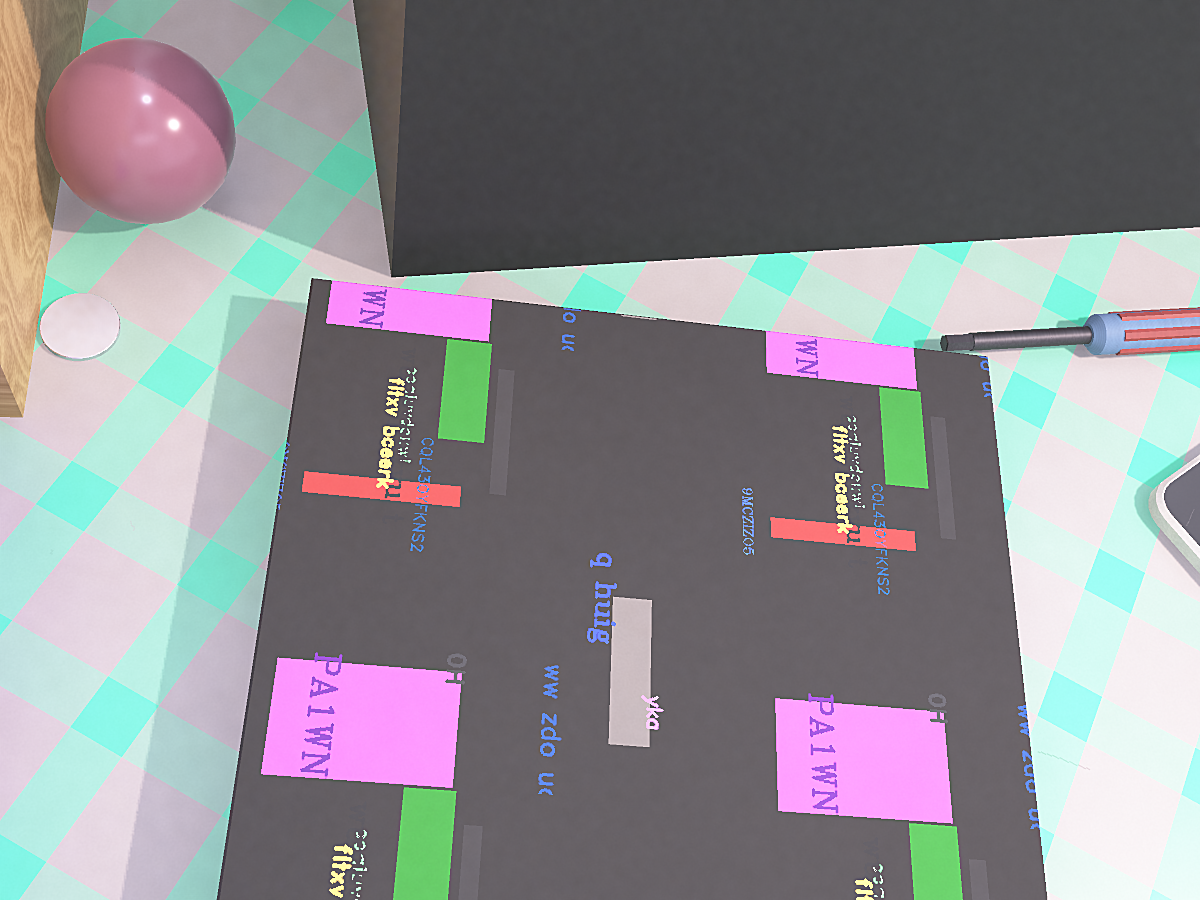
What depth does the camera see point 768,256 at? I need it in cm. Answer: 49.2 centimeters
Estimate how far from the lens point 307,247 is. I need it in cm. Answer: 46.3 centimeters
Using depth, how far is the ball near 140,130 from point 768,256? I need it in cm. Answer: 21.2 centimeters
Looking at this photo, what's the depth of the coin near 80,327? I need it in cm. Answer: 43.4 centimeters
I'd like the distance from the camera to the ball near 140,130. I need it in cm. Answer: 41.2 centimeters
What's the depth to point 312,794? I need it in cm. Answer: 35.8 centimeters
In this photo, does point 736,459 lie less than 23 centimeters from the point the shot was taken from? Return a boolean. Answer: false
